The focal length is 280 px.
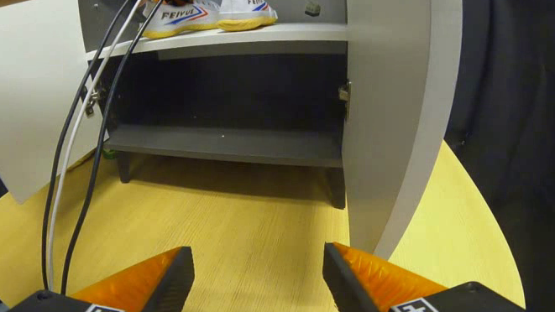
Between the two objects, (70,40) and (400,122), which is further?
(70,40)

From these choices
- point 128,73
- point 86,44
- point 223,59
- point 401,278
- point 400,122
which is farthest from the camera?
point 223,59

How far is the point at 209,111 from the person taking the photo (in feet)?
1.881

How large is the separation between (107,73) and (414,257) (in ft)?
2.217

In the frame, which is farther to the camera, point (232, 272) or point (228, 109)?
point (228, 109)

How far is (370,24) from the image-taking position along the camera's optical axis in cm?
17.7

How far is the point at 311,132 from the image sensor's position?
47.3 centimetres

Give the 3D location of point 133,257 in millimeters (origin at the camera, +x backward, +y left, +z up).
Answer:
(-367, 229, -197)

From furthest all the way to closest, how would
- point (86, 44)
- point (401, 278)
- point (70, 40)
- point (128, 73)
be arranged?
point (128, 73) > point (86, 44) > point (70, 40) > point (401, 278)

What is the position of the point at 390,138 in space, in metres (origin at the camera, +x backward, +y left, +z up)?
(-0.150, -0.067, 0.010)

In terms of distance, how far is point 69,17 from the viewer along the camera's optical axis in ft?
0.975

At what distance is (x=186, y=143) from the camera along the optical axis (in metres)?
0.454

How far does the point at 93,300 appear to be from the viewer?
7.3 centimetres

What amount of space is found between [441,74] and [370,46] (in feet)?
0.381

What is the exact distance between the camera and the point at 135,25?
503mm

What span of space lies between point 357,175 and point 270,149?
0.650 feet

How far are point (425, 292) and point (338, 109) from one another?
512 millimetres

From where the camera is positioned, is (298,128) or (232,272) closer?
(232,272)

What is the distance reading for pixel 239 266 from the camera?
1.199 feet

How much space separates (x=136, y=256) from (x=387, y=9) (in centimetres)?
48.0

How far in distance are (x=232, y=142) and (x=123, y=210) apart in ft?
0.916

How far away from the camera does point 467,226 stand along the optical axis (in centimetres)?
38.4

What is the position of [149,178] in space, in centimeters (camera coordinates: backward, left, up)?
(-56.0, 28.8, -6.3)
